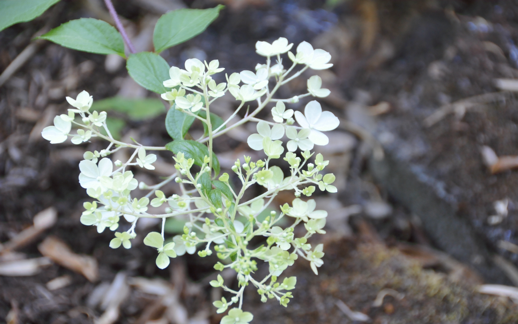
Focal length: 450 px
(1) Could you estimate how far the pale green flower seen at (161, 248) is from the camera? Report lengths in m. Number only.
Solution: 0.281
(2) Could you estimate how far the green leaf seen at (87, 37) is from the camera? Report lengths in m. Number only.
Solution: 0.335
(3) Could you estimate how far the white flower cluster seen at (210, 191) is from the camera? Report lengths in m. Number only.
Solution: 0.292
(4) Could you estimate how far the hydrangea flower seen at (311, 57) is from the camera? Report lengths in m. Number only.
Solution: 0.304
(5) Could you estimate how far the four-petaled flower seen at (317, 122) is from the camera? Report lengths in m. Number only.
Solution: 0.307
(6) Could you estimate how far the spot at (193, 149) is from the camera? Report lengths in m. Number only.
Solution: 0.301
